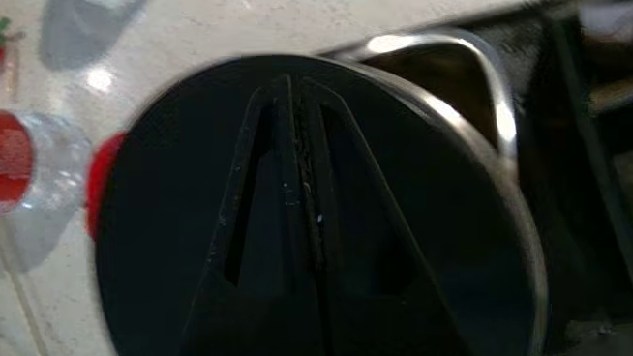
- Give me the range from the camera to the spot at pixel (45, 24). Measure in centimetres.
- 42.4 centimetres
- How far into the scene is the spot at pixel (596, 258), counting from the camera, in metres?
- 0.322 metres
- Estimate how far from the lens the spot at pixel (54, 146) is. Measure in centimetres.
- 37.3 centimetres
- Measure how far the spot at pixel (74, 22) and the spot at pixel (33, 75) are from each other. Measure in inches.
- 2.0 inches
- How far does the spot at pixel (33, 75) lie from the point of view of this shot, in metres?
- 0.428 metres
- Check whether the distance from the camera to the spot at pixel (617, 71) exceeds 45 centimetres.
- no
